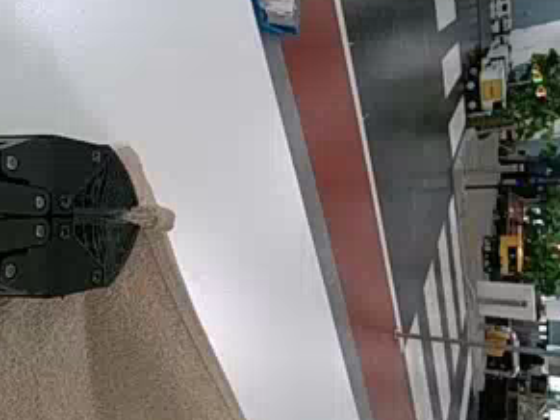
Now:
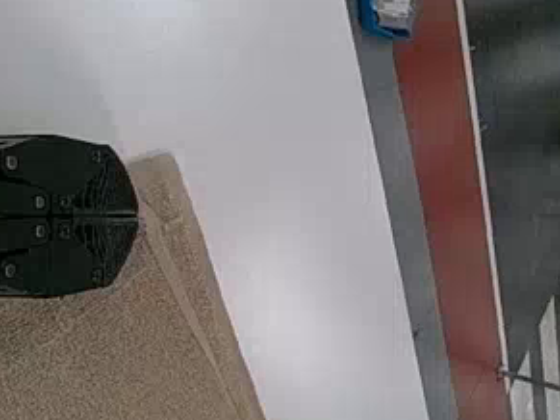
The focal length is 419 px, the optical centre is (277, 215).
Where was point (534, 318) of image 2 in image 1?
[419, 281]
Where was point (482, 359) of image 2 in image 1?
[379, 324]
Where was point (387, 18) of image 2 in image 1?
[274, 15]
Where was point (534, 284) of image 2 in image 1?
[416, 253]
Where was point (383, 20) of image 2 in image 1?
[271, 17]
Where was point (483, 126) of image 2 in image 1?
[365, 114]
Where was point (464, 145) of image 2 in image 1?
[351, 133]
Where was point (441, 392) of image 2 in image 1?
[348, 359]
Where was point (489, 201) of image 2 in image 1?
[375, 182]
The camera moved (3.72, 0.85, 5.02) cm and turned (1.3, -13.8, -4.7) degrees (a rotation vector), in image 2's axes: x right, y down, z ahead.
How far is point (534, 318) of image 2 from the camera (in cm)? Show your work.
In image 1: (419, 281)
Lens distortion: small
Without the rotation = (419, 281) rotated by (-1.3, 13.8, 4.7) degrees = (538, 317)
Disparity in x = 538 - 534 = 4 px, too small to triangulate
Depth: about 379.7 cm
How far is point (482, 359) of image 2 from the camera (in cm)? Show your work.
In image 1: (379, 324)
Lens distortion: small
Without the rotation = (379, 324) rotated by (-1.3, 13.8, 4.7) degrees = (485, 358)
Disparity in x = 485 - 482 = 3 px, too small to triangulate
Depth: about 286.8 cm
